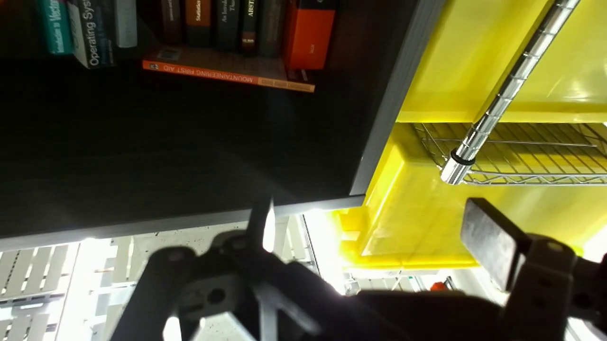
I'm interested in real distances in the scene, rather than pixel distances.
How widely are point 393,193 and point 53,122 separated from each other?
0.519 meters

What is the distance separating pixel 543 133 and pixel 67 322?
4.174m

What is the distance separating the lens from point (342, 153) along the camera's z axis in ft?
1.542

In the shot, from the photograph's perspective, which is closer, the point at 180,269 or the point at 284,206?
the point at 180,269

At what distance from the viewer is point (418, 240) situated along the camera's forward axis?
68.7 centimetres

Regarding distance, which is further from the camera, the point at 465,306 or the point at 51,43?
the point at 51,43

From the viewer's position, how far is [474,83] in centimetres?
43.5

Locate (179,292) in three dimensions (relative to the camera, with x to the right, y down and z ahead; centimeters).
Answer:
(-3.3, 3.2, 9.1)

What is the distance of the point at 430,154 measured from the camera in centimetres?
55.9

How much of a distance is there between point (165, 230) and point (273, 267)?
0.352 metres

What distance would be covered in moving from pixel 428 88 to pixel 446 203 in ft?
0.868

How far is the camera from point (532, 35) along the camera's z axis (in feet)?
1.207

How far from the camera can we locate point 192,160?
0.472 metres

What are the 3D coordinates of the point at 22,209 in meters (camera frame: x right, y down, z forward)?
(-0.308, 0.043, 0.382)

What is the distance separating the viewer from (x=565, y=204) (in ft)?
2.114

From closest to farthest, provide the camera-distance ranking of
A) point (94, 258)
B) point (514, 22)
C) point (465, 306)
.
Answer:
point (465, 306)
point (514, 22)
point (94, 258)

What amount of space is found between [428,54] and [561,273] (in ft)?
1.142

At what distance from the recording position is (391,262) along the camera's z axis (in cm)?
70.4

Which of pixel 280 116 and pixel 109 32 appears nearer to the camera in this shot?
pixel 109 32

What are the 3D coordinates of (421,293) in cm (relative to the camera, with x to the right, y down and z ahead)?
(3.2, 3.4, 9.5)

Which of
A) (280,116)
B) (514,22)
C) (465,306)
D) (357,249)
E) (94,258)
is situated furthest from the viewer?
(94,258)

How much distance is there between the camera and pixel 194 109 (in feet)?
1.816

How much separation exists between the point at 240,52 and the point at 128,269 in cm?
450.3
